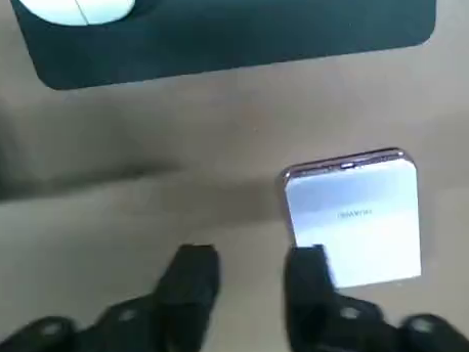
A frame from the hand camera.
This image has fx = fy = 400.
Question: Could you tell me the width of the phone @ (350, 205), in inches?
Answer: My estimate is 3.0 in.

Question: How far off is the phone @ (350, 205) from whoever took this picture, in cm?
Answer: The camera is 22.9 cm from the phone @ (350, 205).

